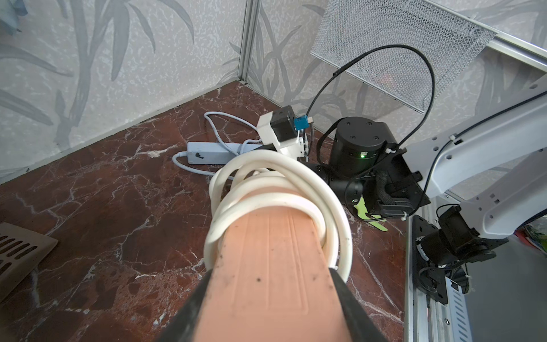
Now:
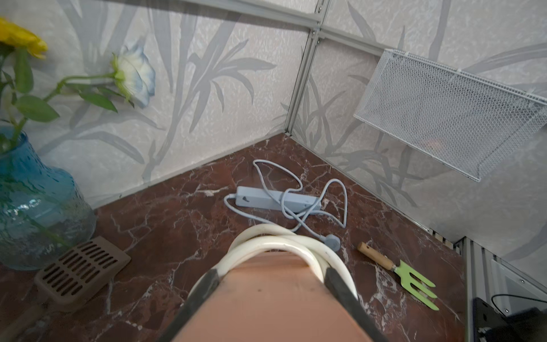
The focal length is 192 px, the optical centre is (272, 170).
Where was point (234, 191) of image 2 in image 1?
[185, 149]
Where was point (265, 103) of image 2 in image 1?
[211, 43]
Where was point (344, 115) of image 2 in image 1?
[301, 56]
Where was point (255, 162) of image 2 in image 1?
[206, 115]
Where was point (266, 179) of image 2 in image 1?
[222, 133]
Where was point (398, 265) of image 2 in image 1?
[357, 200]
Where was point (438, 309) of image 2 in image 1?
[386, 229]
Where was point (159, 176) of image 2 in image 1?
[82, 140]
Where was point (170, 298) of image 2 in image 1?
[121, 274]
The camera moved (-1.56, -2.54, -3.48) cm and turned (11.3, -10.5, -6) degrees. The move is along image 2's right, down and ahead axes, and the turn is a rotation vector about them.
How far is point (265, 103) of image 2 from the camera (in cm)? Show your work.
In image 1: (211, 43)
Lens distortion: small, but non-square pixels can throw off triangulation
Depth by eye ≈ 72.9 cm
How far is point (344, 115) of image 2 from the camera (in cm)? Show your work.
In image 1: (301, 56)
Lens distortion: small, but non-square pixels can throw off triangulation
Depth by eye ≈ 74.1 cm
